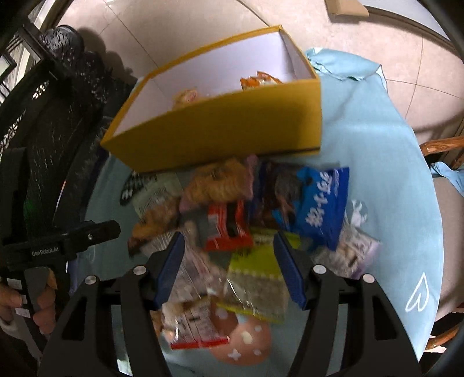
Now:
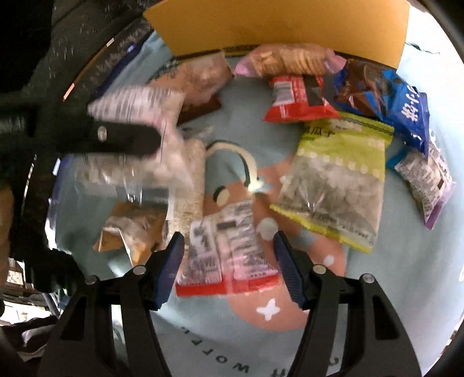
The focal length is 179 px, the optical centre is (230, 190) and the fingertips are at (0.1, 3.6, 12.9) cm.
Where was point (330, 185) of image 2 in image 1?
[250, 289]
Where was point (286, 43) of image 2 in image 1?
[214, 165]
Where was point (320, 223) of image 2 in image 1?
[248, 310]
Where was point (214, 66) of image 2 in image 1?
[168, 209]
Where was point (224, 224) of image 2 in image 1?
[193, 318]
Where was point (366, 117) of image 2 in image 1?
[278, 230]
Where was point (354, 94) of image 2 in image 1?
[264, 217]
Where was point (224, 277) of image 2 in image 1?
[196, 340]
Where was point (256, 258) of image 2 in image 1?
[214, 331]
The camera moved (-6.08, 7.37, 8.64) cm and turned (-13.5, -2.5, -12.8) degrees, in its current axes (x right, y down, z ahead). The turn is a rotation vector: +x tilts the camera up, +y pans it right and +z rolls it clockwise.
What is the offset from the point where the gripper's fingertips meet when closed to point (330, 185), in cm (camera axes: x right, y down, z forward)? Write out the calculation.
In image 1: (250, 289)
Lens distortion: too large to triangulate
Depth by eye ≈ 11.2 cm
Right of the camera ≈ 7.1 cm
Down from the camera ≈ -0.3 cm
From the fingertips = (right, down, depth) − fingertips = (7.1, -0.3, 11.2) − (0.1, 3.6, 12.9) = (7.0, -3.9, -1.7) cm
Would closing now pinch that exact spot? no
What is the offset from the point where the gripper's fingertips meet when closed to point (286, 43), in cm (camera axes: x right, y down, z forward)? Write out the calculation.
In image 1: (214, 165)
Lens distortion: too large to triangulate
Depth by eye ≈ 15.5 cm
Right of the camera ≈ 6.9 cm
Down from the camera ≈ -18.0 cm
From the fingertips = (right, down, depth) − fingertips = (6.9, -18.0, 15.5) − (0.1, 3.6, 12.9) = (6.8, -21.6, 2.6) cm
Would closing now pinch that exact spot? no
